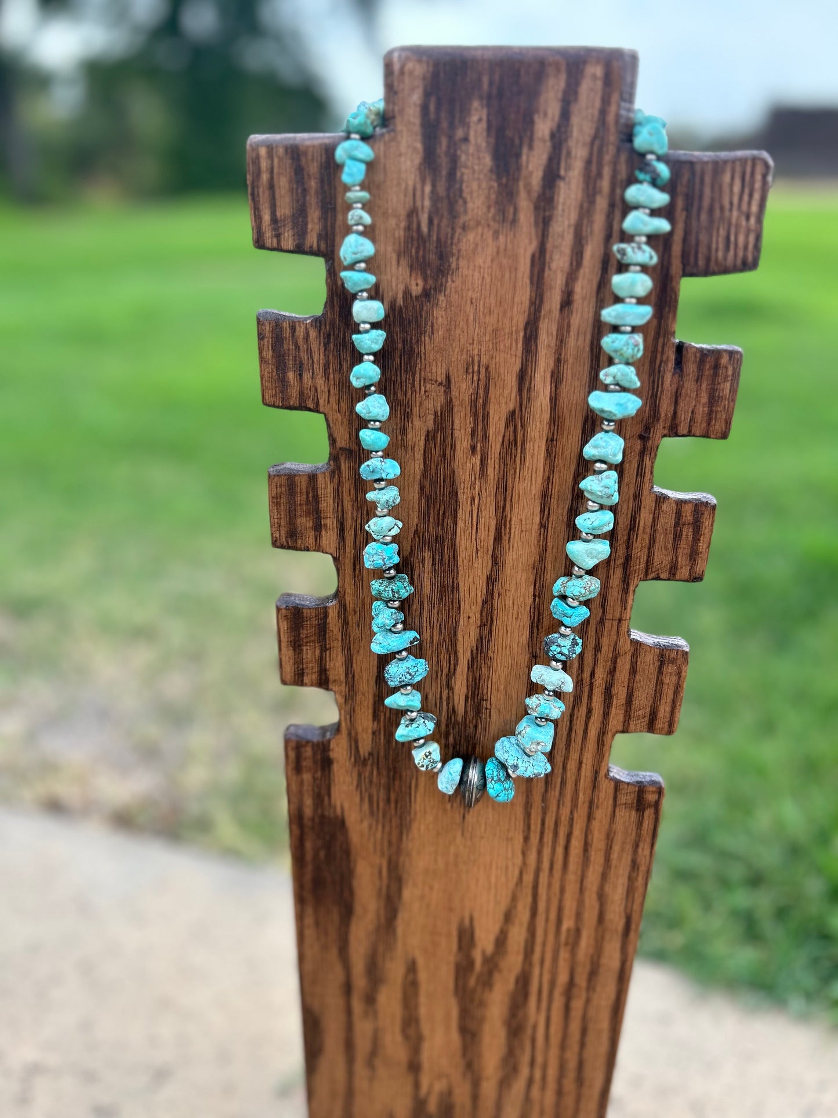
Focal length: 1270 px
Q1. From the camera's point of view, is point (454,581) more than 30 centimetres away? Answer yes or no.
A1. yes

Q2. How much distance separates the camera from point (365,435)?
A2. Roughly 40.9 centimetres from the viewpoint.

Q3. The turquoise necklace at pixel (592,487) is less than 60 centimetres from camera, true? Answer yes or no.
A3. yes

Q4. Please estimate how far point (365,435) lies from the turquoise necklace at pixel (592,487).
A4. I'd say 7.5 centimetres.

